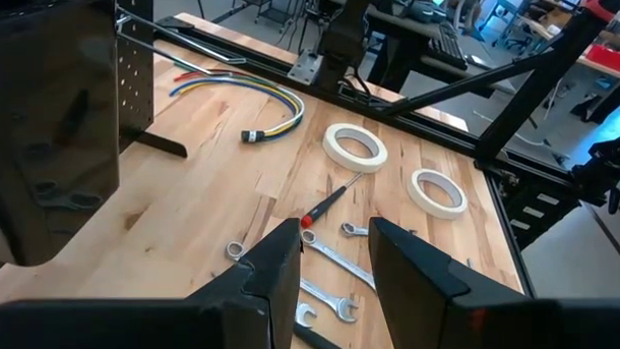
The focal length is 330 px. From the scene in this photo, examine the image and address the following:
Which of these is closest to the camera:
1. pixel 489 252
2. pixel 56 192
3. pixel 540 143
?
pixel 56 192

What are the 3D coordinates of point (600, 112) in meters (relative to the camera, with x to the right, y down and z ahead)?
(3.140, -0.670, 3.565)

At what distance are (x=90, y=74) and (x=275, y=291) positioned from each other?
15.5cm

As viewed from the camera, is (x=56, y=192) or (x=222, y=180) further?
(x=222, y=180)

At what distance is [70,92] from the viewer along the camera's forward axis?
0.492 ft

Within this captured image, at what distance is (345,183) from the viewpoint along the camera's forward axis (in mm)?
508

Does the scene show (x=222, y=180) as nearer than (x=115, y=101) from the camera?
No

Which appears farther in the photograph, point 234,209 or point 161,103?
point 161,103

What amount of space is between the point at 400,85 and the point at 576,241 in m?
1.828

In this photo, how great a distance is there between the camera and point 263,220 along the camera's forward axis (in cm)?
40.7

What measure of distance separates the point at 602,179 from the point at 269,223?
69.7 centimetres

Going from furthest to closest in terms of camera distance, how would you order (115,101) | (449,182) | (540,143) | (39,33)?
(540,143) > (449,182) > (115,101) > (39,33)

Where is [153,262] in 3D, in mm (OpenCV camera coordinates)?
(-156, 87, 326)

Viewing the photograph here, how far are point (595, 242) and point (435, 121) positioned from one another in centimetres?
222.1

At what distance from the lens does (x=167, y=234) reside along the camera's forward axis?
0.352 meters

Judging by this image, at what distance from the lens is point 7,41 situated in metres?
0.111

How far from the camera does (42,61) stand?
0.421 ft

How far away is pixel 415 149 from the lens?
0.651m

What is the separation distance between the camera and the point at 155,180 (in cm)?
40.2

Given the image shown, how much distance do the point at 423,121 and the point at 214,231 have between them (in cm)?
52.7

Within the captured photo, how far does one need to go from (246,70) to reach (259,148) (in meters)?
0.248

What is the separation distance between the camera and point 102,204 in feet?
0.692

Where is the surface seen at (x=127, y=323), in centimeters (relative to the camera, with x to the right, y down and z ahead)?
(-2.0, 1.6, 3.5)
